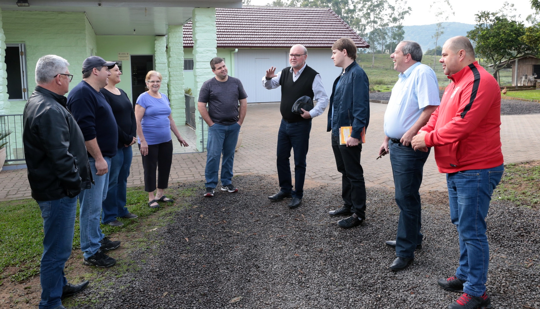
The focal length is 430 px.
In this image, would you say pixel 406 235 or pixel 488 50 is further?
pixel 488 50

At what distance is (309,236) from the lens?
4914 millimetres

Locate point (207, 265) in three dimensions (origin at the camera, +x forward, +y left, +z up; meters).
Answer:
(4.21, 0.61, -1.09)

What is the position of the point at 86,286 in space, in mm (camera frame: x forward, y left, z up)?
(3814, 1642, -1181)

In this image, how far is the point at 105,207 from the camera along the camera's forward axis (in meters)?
5.32

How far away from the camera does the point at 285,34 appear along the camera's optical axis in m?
26.2

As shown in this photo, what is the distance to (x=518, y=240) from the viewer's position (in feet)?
15.1

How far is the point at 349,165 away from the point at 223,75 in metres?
2.50

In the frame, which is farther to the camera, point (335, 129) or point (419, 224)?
point (335, 129)

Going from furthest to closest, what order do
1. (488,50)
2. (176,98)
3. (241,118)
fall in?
(488,50), (176,98), (241,118)

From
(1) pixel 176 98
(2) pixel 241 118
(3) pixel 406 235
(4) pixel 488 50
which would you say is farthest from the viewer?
(4) pixel 488 50

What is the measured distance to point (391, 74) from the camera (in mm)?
54531

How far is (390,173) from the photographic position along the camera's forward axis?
806cm

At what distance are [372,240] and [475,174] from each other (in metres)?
1.71

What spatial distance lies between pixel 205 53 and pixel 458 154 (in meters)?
7.61

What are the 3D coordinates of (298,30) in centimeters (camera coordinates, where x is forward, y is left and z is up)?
(2694, -179, 780)

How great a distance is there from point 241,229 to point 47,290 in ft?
7.66

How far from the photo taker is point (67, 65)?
11.1ft

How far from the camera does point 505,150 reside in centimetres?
985

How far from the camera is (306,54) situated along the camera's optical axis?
5934mm

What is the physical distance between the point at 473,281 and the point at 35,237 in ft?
15.2

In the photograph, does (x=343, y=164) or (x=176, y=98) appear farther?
(x=176, y=98)

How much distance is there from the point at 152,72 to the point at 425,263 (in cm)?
425
